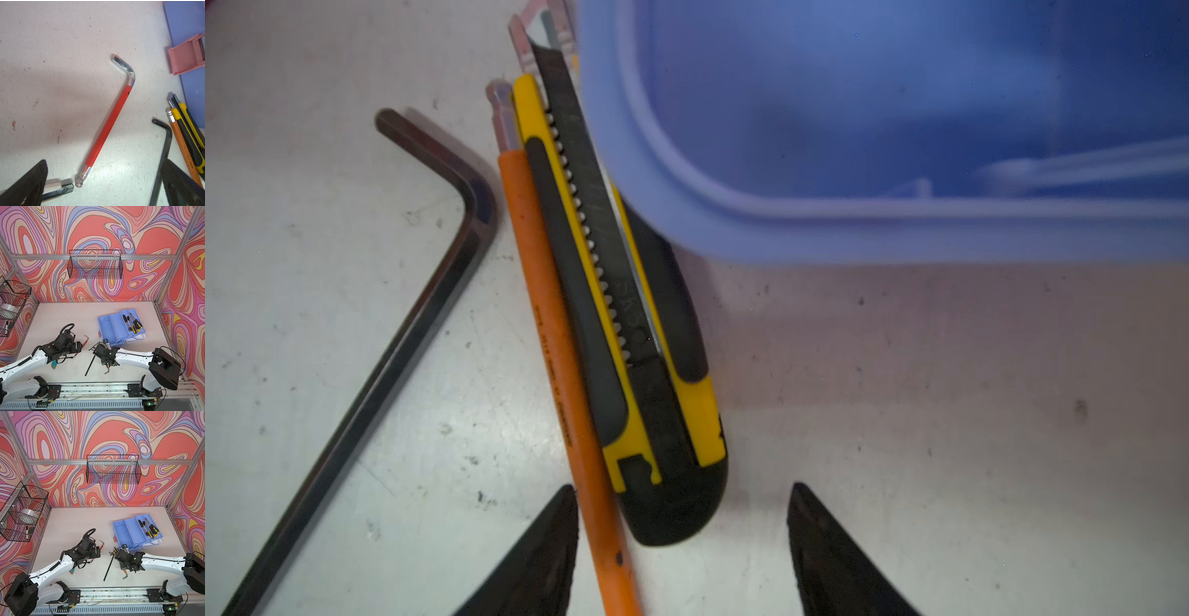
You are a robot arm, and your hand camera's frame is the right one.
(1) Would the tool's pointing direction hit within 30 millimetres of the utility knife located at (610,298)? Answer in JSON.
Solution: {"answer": false}
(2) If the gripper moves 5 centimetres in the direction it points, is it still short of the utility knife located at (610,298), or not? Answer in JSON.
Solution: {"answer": false}
